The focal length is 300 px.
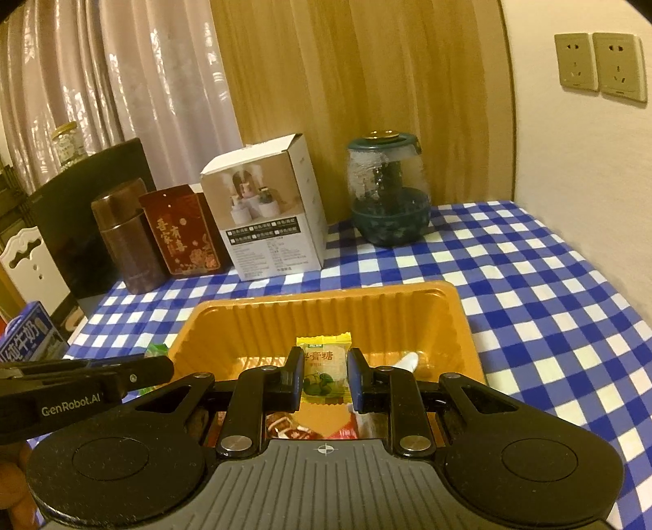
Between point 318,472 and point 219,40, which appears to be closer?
point 318,472

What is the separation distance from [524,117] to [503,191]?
163 mm

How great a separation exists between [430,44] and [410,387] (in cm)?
53.4

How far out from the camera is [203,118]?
1171 millimetres

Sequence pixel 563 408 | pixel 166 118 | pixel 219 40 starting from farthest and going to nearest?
1. pixel 166 118
2. pixel 219 40
3. pixel 563 408

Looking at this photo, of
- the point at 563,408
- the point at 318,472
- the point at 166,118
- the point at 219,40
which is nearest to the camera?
the point at 318,472

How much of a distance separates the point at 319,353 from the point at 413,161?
34.0 cm

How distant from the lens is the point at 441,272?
1.261 ft

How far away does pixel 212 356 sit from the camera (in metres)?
0.30

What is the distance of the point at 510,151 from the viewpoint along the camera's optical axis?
47.0cm

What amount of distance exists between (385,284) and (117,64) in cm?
159.0

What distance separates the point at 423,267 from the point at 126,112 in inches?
59.08

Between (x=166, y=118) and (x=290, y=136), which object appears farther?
(x=166, y=118)

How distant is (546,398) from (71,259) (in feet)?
3.50

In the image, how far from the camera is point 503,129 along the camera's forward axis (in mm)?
447

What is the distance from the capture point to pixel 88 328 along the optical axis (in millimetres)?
426

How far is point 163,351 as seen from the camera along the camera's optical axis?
0.608ft

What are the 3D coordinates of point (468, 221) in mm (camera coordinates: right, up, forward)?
(248, 105, 482)

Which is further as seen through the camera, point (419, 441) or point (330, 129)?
point (330, 129)

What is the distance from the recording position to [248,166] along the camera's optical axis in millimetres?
357

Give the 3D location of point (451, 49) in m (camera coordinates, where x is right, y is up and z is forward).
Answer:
(0.212, 0.392, 0.372)

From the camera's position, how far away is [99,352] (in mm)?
372

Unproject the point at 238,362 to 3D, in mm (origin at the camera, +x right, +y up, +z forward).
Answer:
(-99, -90, 326)
